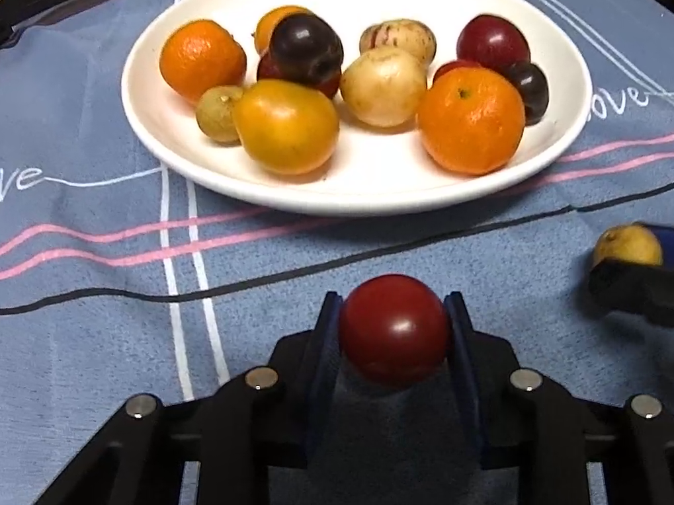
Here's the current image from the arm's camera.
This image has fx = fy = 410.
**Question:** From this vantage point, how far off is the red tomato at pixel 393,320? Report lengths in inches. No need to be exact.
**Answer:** 4 inches

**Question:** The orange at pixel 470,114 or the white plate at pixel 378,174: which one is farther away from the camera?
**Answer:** The white plate

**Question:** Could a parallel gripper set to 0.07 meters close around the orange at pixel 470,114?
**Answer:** Yes

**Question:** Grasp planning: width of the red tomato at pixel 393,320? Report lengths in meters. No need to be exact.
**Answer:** 0.03 meters

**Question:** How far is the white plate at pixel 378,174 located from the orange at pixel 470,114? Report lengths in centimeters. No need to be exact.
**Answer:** 5 centimeters

